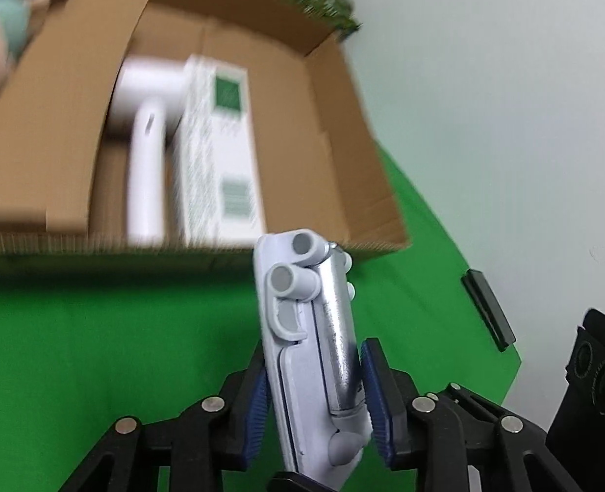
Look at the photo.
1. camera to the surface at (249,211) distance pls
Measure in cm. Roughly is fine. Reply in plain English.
Measured from the camera, the surface at (249,211) is 22 centimeters away.
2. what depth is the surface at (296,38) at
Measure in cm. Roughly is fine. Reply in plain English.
From the viewpoint of this photo, the surface at (296,38) is 39 centimeters away.
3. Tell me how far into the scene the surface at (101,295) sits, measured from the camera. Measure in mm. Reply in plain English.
From where the picture was taken, the surface at (101,295) is about 160 millimeters away.
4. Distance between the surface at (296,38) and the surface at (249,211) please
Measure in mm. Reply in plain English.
The 3D distance between the surface at (296,38) and the surface at (249,211) comes to 348 millimeters.
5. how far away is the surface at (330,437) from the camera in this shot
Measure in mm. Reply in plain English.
Seen from the camera, the surface at (330,437) lies at a depth of 107 millimeters.
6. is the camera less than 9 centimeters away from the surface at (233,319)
No.
